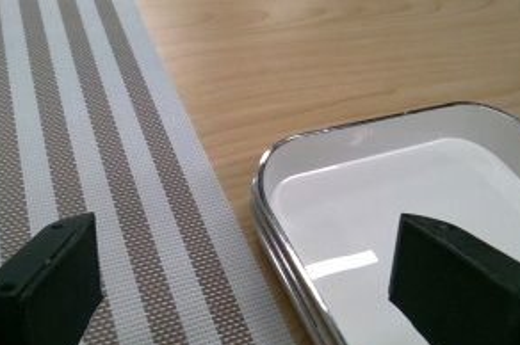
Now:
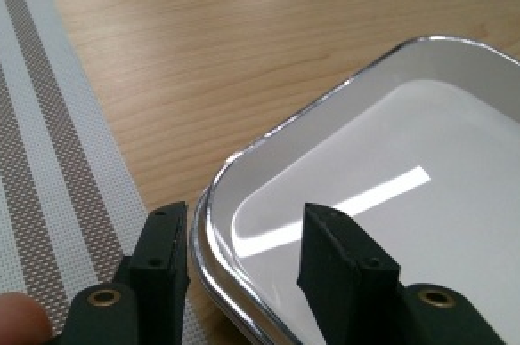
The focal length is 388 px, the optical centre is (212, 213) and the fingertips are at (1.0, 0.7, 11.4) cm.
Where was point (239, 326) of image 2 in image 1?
[315, 337]
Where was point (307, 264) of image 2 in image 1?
[407, 279]
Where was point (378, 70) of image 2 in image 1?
[431, 116]
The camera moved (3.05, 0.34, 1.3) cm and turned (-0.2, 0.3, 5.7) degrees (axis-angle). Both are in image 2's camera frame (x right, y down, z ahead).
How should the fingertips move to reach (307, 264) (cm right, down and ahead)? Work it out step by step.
Match in image 1: (407, 279)
Lens distortion: small
With the camera's turn undone = (407, 279) rotated by (0.2, -0.3, -5.7) degrees = (410, 258)
Shift in x = 410 - 307 = 103 px
Pixels from centre = 410 - 212 = 198 px
Depth = (focal length * move right - pixels from centre * move ahead) / shift = (388 * 3.05 - 198 * 1.3) / 103 = (1183.4 - 257.4) / 103 = 926 / 103 = 9.0 cm
Right of the camera = (x - centre x) * depth / focal length = (307 - 212) * 9.0 / 388 = 2.2 cm
Down from the camera = (y - centre y) * depth / focal length = (264 - 213) * 9.0 / 388 = 1.2 cm
From the fingertips = (right, down, depth) - fingertips = (2.2, 1.2, 9.0) - (1.0, 0.7, 11.4) = (1.2, 0.5, -2.4) cm
Between the fingers? yes
